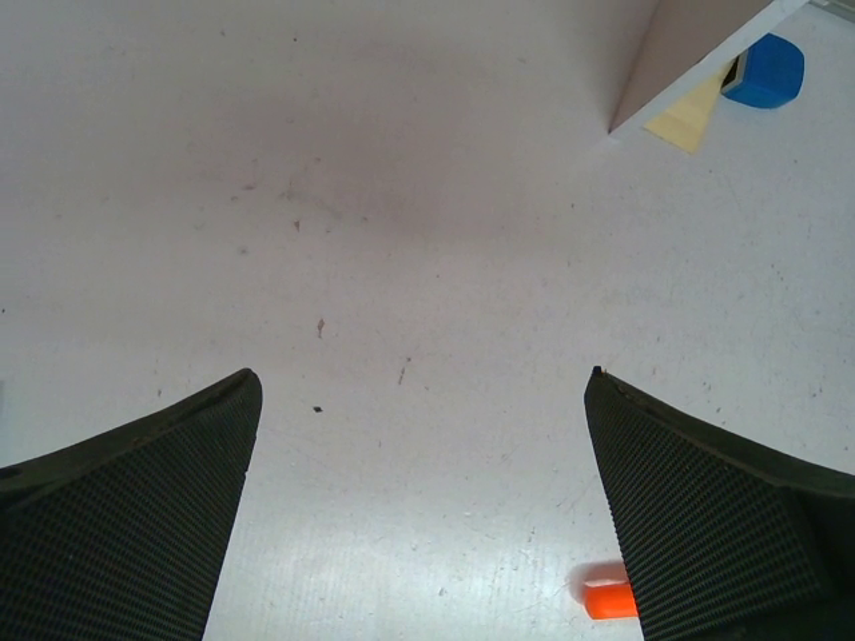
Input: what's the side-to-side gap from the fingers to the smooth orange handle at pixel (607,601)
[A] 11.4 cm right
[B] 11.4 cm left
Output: A
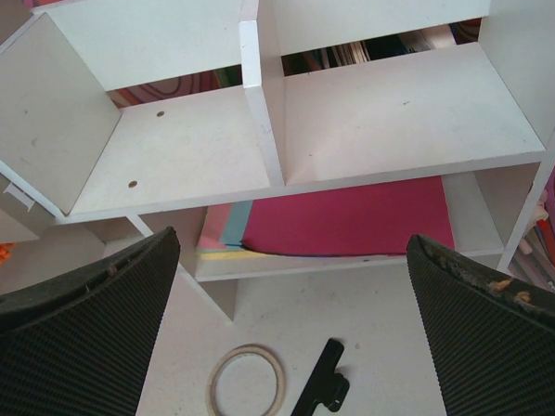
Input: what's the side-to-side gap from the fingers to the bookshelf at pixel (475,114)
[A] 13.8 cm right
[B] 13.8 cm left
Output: A
